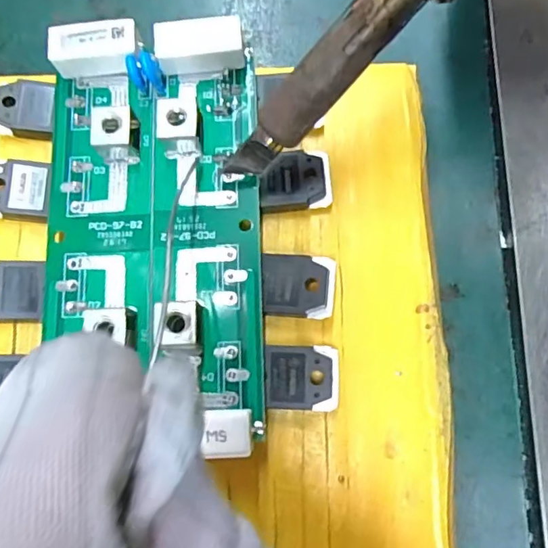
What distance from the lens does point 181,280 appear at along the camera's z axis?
0.436ft

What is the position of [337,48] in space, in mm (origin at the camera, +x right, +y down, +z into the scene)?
(13, -48, 114)

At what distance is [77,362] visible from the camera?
0.08m

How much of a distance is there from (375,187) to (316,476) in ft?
0.25

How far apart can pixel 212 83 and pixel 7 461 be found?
0.361 ft

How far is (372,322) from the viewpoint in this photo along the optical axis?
0.14 meters

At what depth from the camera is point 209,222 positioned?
13.6 cm

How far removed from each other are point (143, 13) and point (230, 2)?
28 mm

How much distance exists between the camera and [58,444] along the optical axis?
0.209 ft

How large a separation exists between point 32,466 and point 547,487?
13.2cm

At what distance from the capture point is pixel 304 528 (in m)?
0.13

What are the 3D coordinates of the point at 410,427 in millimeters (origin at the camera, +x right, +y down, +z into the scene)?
(34, 38, 133)

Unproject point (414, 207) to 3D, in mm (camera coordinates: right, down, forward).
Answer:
(38, -18, 146)

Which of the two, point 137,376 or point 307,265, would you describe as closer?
point 137,376

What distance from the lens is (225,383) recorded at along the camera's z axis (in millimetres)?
127

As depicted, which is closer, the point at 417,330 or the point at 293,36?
the point at 417,330

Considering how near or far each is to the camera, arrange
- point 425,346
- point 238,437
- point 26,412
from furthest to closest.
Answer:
point 425,346, point 238,437, point 26,412

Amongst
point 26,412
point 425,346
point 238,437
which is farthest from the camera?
point 425,346

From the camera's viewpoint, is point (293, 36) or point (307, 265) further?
point (293, 36)

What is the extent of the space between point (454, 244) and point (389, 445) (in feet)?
0.20

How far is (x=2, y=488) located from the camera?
5.8 cm

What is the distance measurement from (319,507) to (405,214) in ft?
0.26

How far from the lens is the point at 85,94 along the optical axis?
14.5 cm
